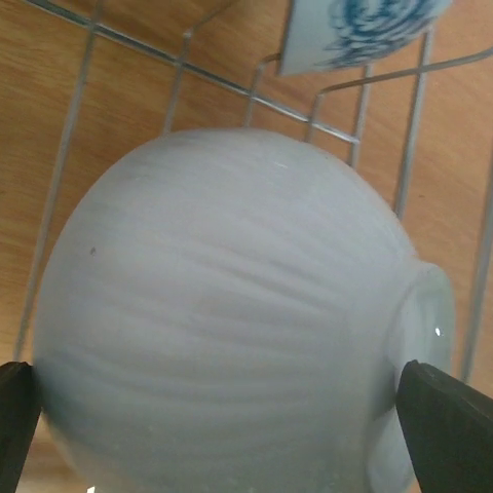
what is distance of the blue-and-white bowl seen at x=351, y=31 to the camera
(in m) Leave out the unit.
0.10
Is the separation between the dish rack seen at x=65, y=153 and the tool tip below 0.18m?
Yes
Please tell me how far I should go up or down in the end effector's frame to center on the blue-and-white bowl seen at x=351, y=31. (in m) Leave out the unit. Positive means down.
-0.08
